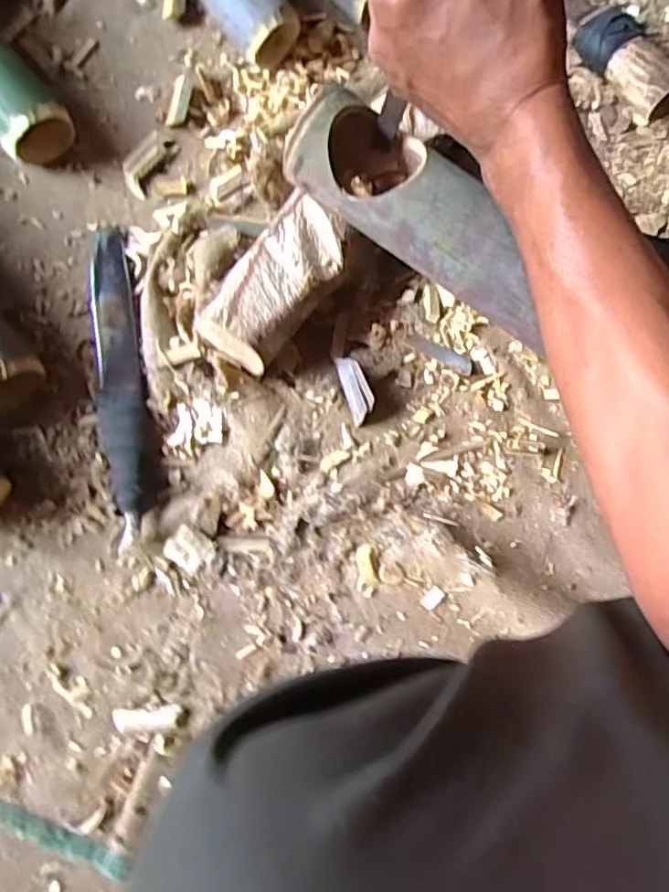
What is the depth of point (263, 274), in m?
0.450
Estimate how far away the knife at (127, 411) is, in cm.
48.6
